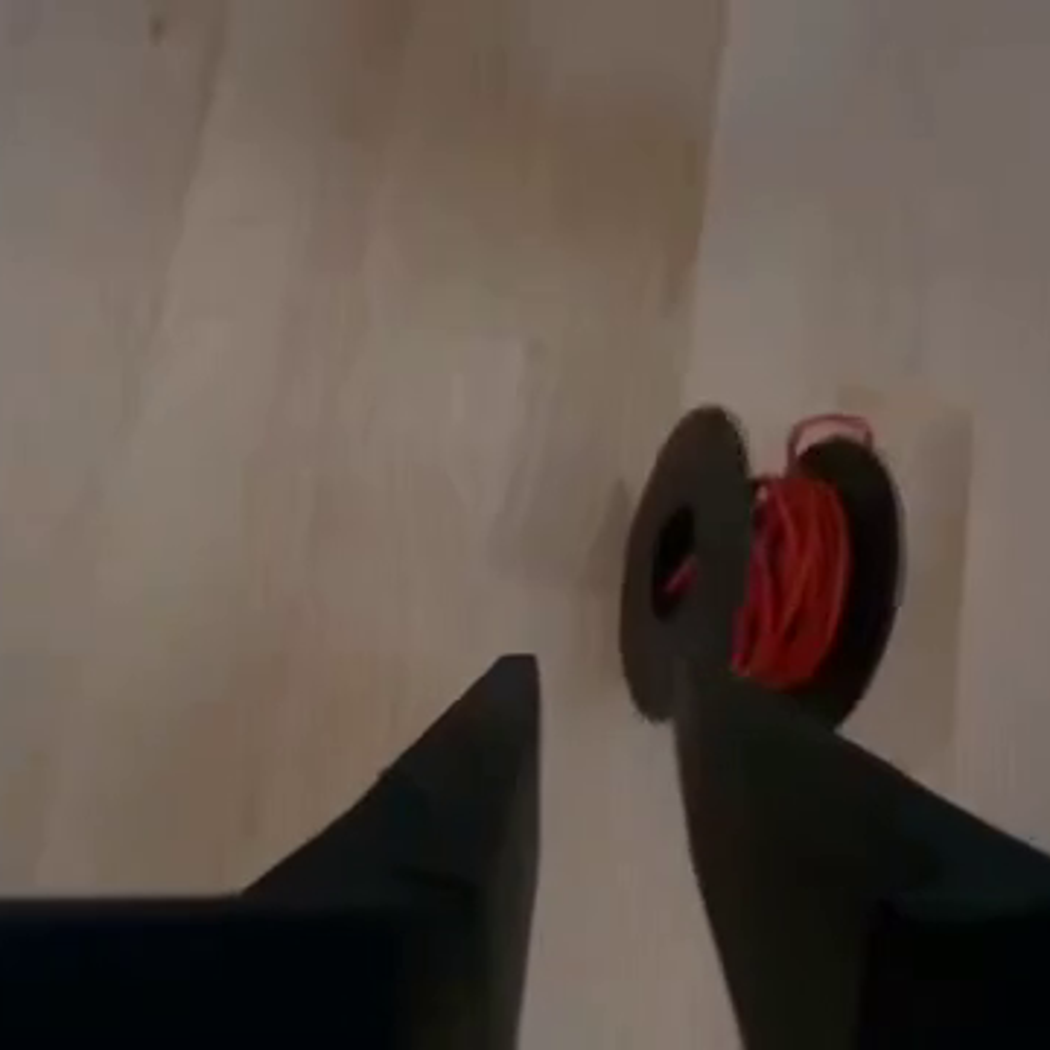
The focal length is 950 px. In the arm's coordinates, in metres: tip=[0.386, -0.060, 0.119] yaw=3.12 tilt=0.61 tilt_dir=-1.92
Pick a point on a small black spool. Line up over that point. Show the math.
Small black spool: pixel (695, 500)
Where the gripper would land: (458, 725)
Offset right in the picture ~ 0.045 m
Offset up in the picture ~ 0.046 m
Picture right, in the arm's axes = (cos(yaw), sin(yaw)) = (cos(3.12), sin(3.12)) = (-1.000, 0.022)
Picture up, in the arm's axes = (-sin(yaw), cos(yaw)) = (-0.022, -1.000)
Move = offset right * picture right + offset up * picture up = 0.045 * (-1.000, 0.022) + 0.046 * (-0.022, -1.000) = (-0.046, -0.045) m
Target = tip + move = (0.386, -0.060) + (-0.046, -0.045) = (0.340, -0.105) m
Distance to move = sqrt((-0.046)**2 + (-0.045)**2) = 0.064 m
Lined up before moving (within 0.02 m)? 0.064 >= 0.02, so no
